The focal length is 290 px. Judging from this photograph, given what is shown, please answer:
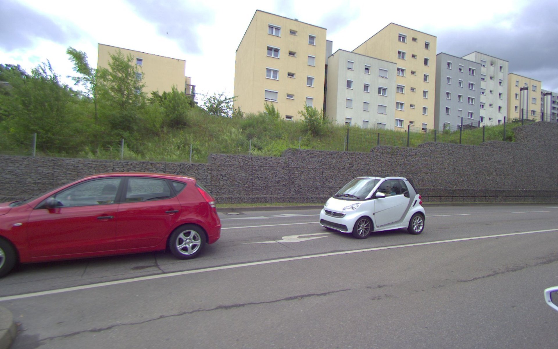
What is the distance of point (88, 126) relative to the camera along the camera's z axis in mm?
13207

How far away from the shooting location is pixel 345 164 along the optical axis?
639 inches

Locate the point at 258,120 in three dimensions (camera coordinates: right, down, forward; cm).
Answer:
(-151, -367, 1950)

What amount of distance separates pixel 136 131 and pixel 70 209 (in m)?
12.5

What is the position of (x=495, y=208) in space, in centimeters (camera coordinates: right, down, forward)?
(1077, 152, 1436)

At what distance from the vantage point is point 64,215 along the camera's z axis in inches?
166

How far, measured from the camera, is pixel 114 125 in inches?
561

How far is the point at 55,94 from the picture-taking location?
1235 cm

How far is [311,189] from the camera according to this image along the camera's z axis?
15.3 m

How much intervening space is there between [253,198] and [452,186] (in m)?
13.4

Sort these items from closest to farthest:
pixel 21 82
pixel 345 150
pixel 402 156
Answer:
pixel 21 82, pixel 345 150, pixel 402 156

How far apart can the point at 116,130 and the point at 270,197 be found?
8.24 meters

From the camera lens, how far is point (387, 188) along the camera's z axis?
7867mm

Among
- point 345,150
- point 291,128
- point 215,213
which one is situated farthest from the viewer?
point 291,128

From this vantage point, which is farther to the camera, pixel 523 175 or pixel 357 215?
pixel 523 175

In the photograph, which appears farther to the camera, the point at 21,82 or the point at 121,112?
the point at 121,112

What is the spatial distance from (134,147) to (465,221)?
14736mm

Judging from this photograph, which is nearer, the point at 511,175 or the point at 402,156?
the point at 402,156

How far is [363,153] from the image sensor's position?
16.7 meters

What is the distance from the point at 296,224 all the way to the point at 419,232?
10.8 feet

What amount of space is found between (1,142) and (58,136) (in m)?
1.89

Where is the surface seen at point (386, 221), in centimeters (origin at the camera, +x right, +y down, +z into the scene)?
(270, 111, 737)

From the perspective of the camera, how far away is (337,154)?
636 inches
